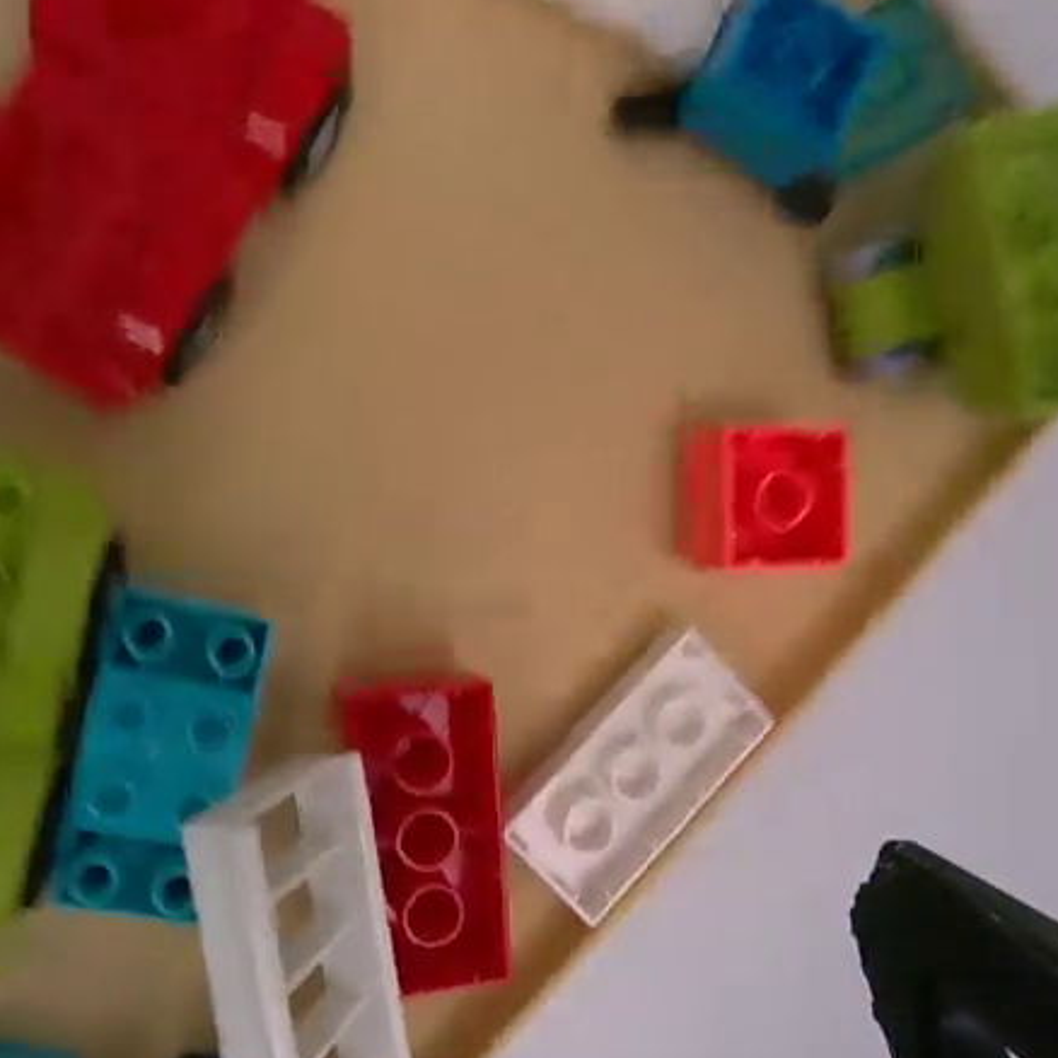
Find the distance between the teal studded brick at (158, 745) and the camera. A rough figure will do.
19 cm
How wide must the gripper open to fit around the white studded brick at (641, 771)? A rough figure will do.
3 cm
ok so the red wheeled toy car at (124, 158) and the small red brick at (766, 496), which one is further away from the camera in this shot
the small red brick
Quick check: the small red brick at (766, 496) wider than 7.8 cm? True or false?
false
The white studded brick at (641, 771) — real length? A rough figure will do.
6 cm
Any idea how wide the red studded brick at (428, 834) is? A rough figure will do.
3 cm
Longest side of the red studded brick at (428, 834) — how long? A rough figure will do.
7 cm
